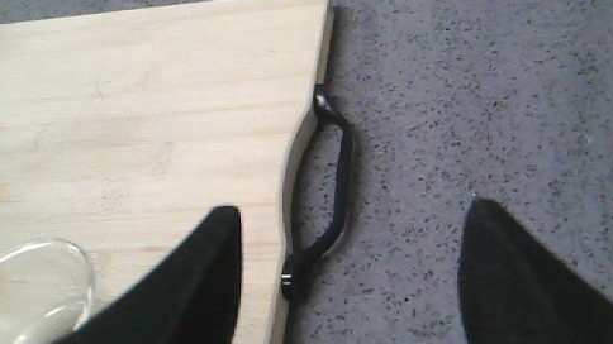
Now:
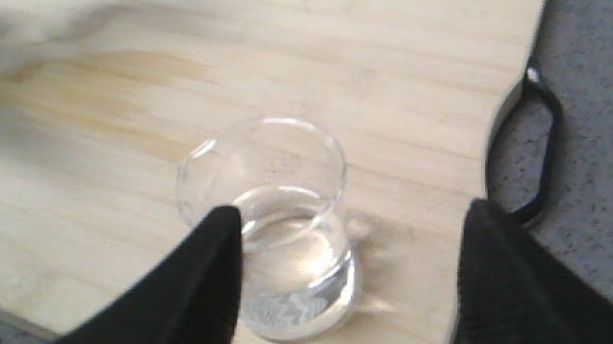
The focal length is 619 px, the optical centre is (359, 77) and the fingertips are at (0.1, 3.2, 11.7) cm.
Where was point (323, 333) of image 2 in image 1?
out of view
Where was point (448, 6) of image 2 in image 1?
[238, 54]
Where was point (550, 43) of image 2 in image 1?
[340, 62]
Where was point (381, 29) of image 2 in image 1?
[176, 95]
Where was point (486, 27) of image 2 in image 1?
[274, 65]
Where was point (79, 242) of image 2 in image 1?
out of view
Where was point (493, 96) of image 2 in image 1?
[285, 134]
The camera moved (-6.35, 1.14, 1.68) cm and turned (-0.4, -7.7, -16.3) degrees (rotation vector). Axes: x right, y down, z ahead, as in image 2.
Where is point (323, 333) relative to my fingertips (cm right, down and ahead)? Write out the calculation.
Match in image 1: out of view, so can't triangulate
Depth ~ 20.6 cm
Right of the camera = (x - centre x) * depth / focal length = (323 - 359) * 20.6 / 619 = -1.2 cm
Down from the camera = (y - centre y) * depth / focal length = (333 - 77) * 20.6 / 619 = 8.5 cm
Offset = (right, down, depth) - fingertips = (-1.2, 8.5, 20.6) - (0.1, 3.2, 11.7) = (-1.3, 5.3, 8.9) cm
Is that point where the fingertips would close? no
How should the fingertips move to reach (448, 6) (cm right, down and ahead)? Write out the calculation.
Match in image 1: (238, 54)
Lens distortion: small
Without the rotation = (238, 54) rotated by (0.4, 7.7, 16.3) degrees = (333, 29)
Disparity in x = 333 - 448 = -115 px
Pixels from centre = 333 - 359 = -26 px
Depth = (focal length * move right - pixels from centre * move ahead) / disparity = (619 * (-6.35) - (-26) * 1.68) / (-115) = (-3930.65 - (-43.68)) / (-115) = -3886.97 / (-115) = 33.8 cm
Right of the camera = (x - centre x) * depth / focal length = (448 - 359) * 33.8 / 619 = 4.9 cm
Down from the camera = (y - centre y) * depth / focal length = (6 - 77) * 33.8 / 619 = -3.9 cm
Offset = (right, down, depth) - fingertips = (4.9, -3.9, 33.8) - (0.1, 3.2, 11.7) = (4.8, -7.1, 22.1) cm
Is that point where the fingertips would close? no
